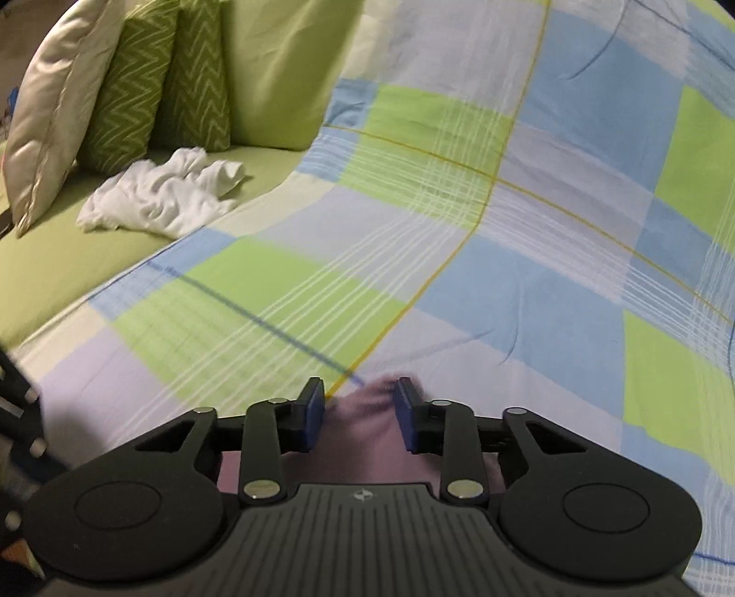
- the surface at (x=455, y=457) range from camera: 6.7 cm
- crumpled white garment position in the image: (x=161, y=198)
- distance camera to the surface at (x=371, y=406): 15.7 cm
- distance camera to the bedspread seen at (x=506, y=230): 33.1 cm
